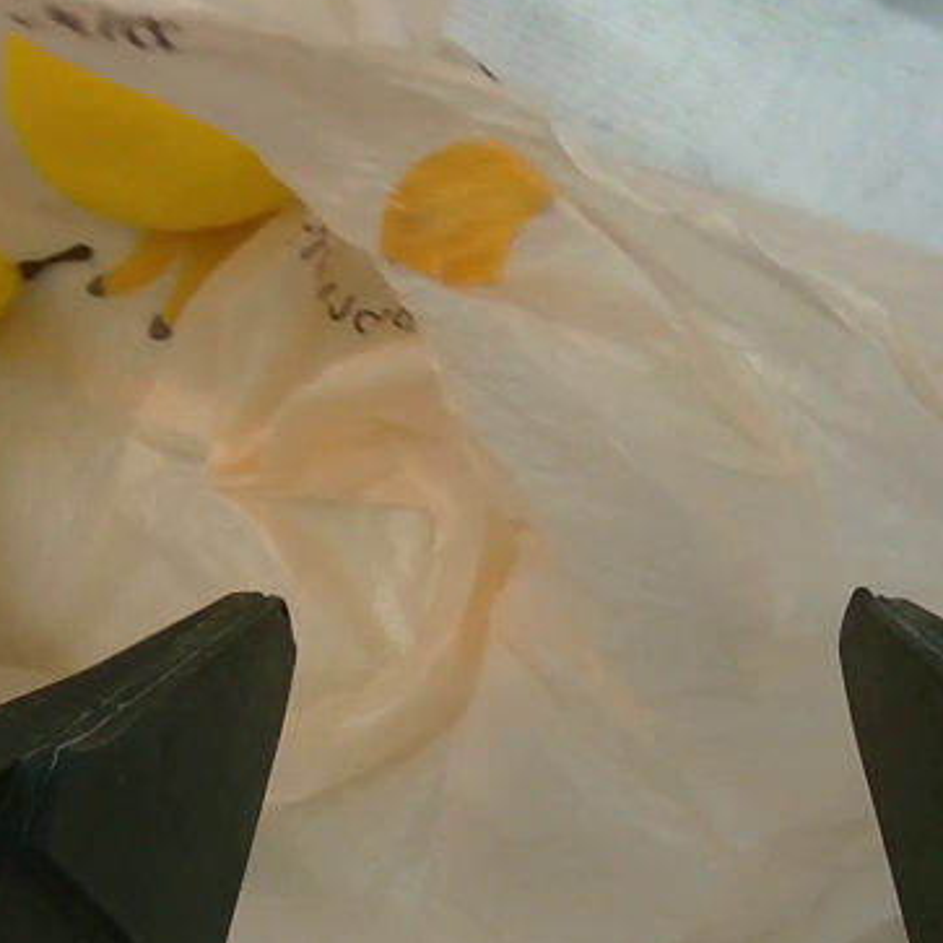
distance from fingertips to the plastic bag at (557, 913) (centimeters):
14.2
